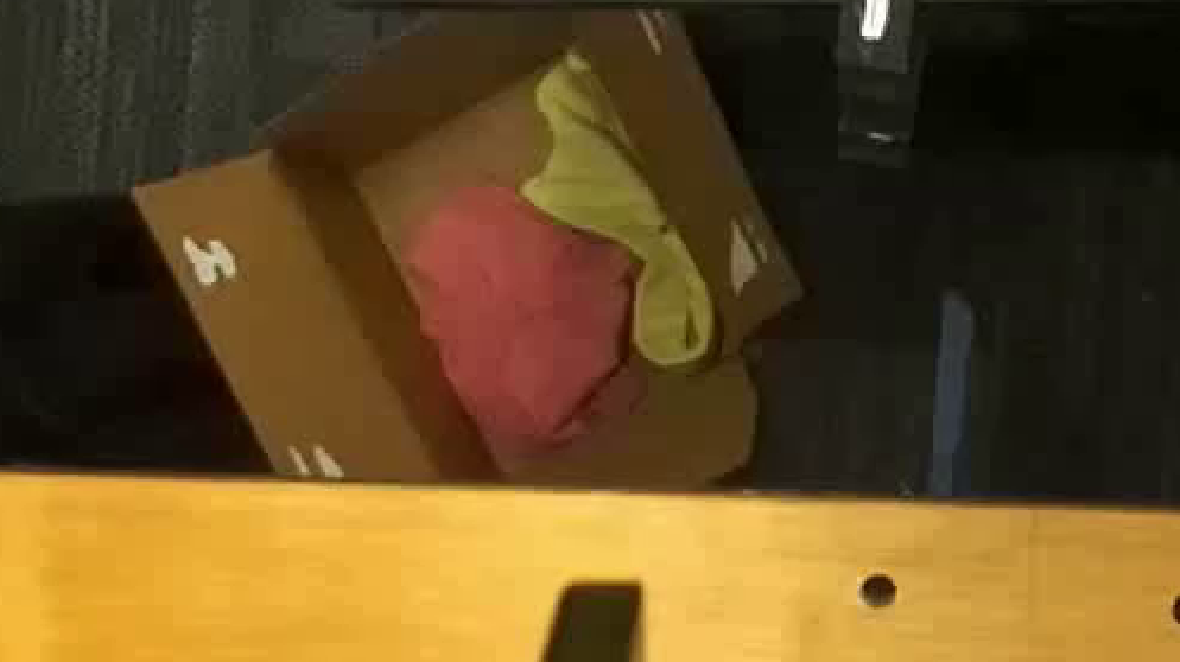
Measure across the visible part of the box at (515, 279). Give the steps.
Actual span ≈ 42.1 cm
Edge pixels: (246, 414), (739, 168)
Span in the image = √((739 - 246)² + (414 - 168)²) = 551 px
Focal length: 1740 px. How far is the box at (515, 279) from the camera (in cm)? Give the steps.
Depth = focal length × actual span / span in the image = 1740 × 42.1 / 551 = 132.9 cm
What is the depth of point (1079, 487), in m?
1.46
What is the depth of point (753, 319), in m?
1.30
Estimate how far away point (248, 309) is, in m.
1.31
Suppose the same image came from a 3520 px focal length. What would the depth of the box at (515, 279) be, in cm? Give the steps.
Depth = focal length × actual span / span in the image = 3520 × 42.1 / 551 = 269.0 cm
